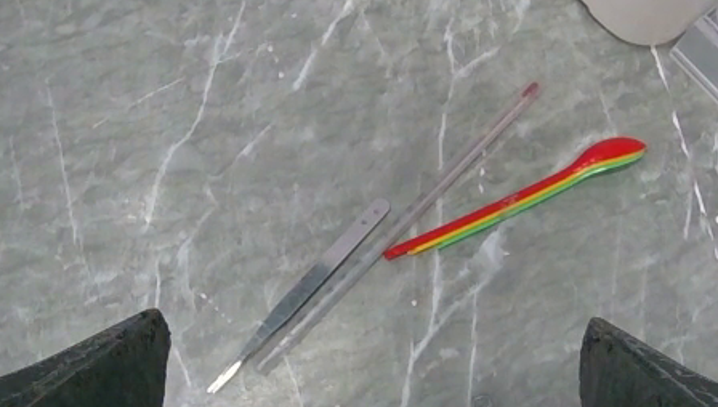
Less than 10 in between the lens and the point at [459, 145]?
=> no
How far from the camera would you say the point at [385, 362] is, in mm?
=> 327 mm
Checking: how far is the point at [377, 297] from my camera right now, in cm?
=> 33.6 cm
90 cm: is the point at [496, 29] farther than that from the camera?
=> no
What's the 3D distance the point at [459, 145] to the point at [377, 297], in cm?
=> 8.9 cm
